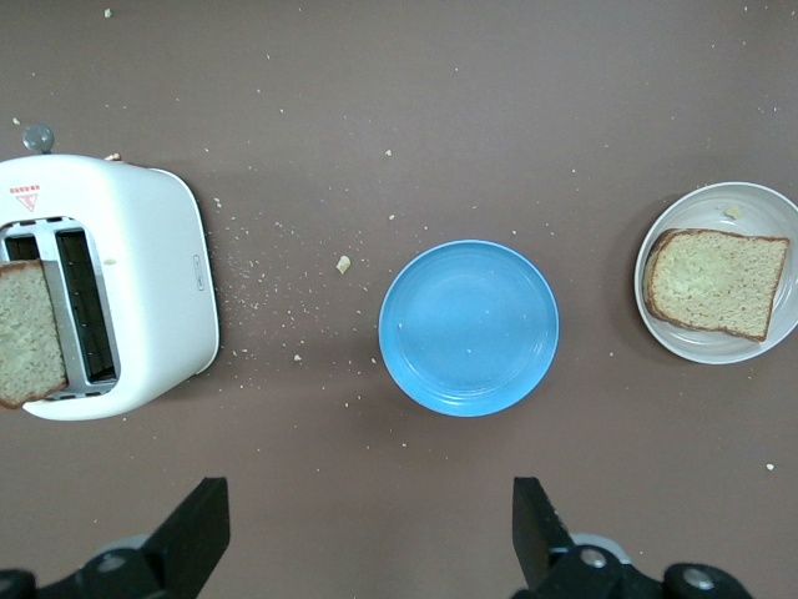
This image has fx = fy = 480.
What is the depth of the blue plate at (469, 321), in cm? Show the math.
True span ≈ 19.6 cm
Opposite edges: (379, 328), (557, 328)
Apparent span = 557 - 379 = 178 px
Distance = focal length · true span / apparent span = 480 · 19.6 / 178 = 52.9 cm
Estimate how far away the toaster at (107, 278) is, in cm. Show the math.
True span ≈ 21.0 cm
Opposite edges: (88, 157), (128, 409)
Apparent span = √((128 - 88)² + (409 - 157)²) = 255 px
Distance = focal length · true span / apparent span = 480 · 21.0 / 255 = 39.5 cm
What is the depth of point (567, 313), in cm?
54.9
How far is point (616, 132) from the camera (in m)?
0.518
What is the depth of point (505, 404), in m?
0.543
